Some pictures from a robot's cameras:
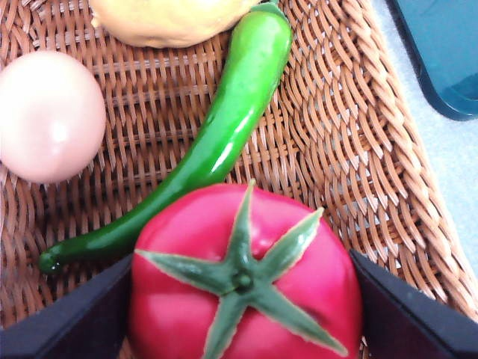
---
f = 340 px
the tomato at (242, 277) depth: 3.6 inches
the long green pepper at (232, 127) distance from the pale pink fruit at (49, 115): 3.0 inches
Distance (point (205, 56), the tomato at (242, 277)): 5.7 inches
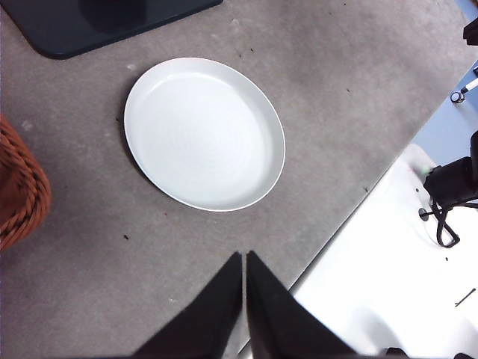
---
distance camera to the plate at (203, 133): 15.3 inches
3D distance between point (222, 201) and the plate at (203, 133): 3.2 inches
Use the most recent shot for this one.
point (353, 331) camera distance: 15.3 inches
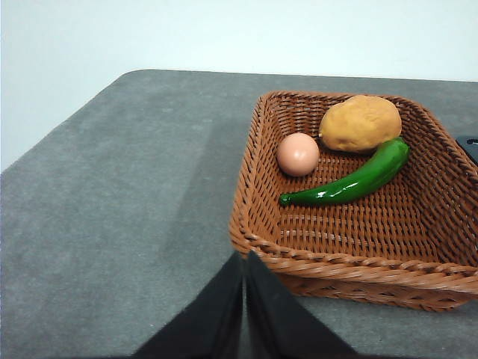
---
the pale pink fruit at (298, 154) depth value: 13.2 inches
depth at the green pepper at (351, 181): 12.3 inches
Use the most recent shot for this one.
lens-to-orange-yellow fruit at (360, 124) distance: 14.3 inches
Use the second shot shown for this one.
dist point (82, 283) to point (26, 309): 1.7 inches
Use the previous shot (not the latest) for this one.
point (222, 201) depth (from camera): 14.5 inches
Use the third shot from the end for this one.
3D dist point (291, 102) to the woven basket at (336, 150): 1.7 inches
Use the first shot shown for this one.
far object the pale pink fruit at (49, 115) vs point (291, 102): point (291, 102)
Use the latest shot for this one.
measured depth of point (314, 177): 14.2 inches
